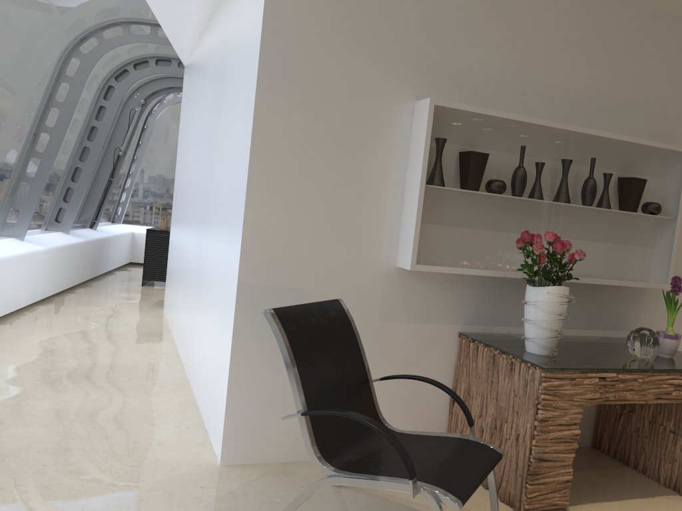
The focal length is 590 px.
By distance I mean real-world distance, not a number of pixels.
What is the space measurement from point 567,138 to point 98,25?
5236mm

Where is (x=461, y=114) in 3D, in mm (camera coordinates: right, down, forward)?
(649, -761, 3191)

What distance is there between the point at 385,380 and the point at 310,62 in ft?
5.90

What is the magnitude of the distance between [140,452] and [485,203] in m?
2.31

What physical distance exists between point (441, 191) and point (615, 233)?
1.26 m

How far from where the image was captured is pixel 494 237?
3346mm

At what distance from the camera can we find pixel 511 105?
349cm

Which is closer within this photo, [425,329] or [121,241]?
[425,329]

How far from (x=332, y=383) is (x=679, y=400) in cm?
195

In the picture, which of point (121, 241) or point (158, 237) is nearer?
point (158, 237)

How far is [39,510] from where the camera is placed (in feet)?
8.16

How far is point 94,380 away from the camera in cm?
424

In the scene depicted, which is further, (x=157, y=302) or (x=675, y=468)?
(x=157, y=302)

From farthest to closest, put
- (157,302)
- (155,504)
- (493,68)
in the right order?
(157,302) → (493,68) → (155,504)

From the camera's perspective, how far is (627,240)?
369 cm

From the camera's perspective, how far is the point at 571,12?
357 centimetres

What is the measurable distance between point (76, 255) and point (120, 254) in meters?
2.45

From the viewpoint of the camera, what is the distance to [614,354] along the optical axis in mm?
3338

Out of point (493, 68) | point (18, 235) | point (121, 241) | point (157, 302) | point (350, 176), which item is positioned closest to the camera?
point (350, 176)

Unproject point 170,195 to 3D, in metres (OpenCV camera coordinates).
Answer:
(-3.30, -1.16, 11.46)

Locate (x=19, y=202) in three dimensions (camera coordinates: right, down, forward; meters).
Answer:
(-3.53, -0.58, 6.48)

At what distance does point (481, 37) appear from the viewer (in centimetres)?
338

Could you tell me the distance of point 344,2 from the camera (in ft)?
10.1
